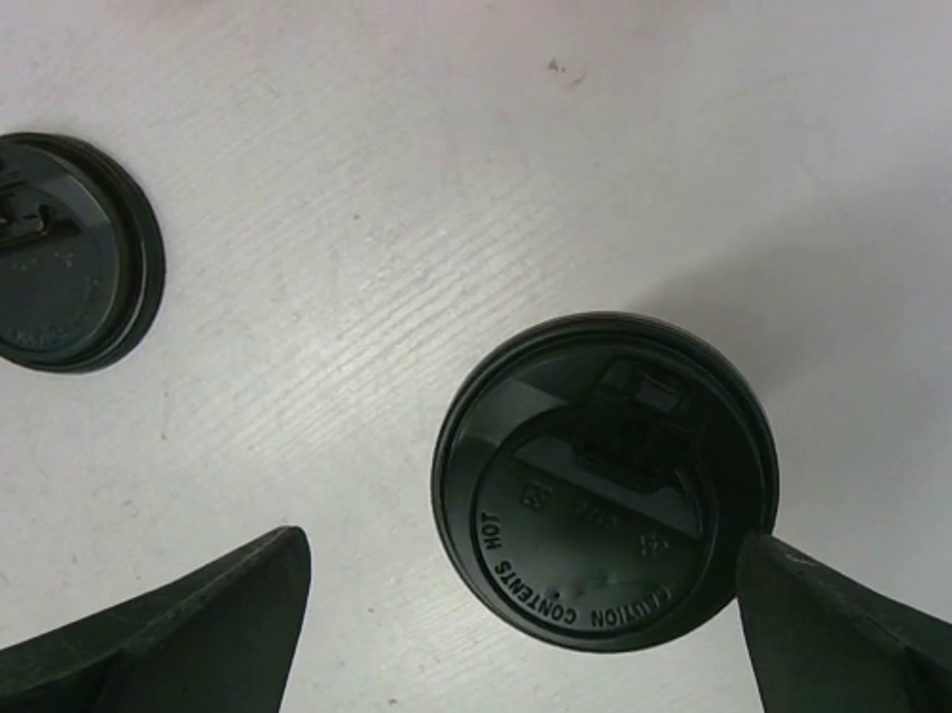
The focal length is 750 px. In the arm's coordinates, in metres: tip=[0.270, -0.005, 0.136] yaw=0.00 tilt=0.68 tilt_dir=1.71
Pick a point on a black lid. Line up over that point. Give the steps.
Black lid: at (48, 245)
Where the gripper would land: (538, 501)
Gap right in the picture ≈ -0.192 m
Gap up in the picture ≈ 0.069 m
Picture right, in the arm's axes = (cos(yaw), sin(yaw)) = (cos(0.00), sin(0.00)) = (1.000, 0.000)
Picture up, in the arm's axes = (-sin(yaw), cos(yaw)) = (0.000, 1.000)
Move = gap right × picture right + gap up × picture up = -0.192 × (1.000, 0.000) + 0.069 × (0.000, 1.000) = (-0.192, 0.069) m
Goal = tip + move = (0.270, -0.005) + (-0.192, 0.069) = (0.078, 0.064) m
Distance to move = √((-0.192)² + 0.069²) = 0.204 m
Already lined up (within 0.02 m)? 0.204 ≥ 0.02, so no
